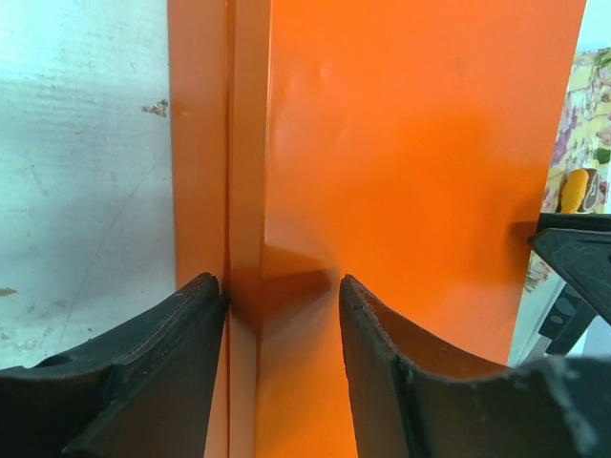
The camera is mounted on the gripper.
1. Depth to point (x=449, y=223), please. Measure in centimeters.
Around 18.8 centimeters.
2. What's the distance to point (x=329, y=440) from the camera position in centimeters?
The camera is 17.0 centimeters from point (x=329, y=440).
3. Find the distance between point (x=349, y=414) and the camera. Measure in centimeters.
Looks like 17.6 centimeters.
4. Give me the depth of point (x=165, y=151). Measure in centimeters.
It's about 17.4 centimeters away.
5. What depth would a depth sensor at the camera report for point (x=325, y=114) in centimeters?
About 13.0 centimeters.
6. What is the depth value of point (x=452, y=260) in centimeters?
19.7 centimeters or so.
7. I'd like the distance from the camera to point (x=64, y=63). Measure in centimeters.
Around 14.5 centimeters.
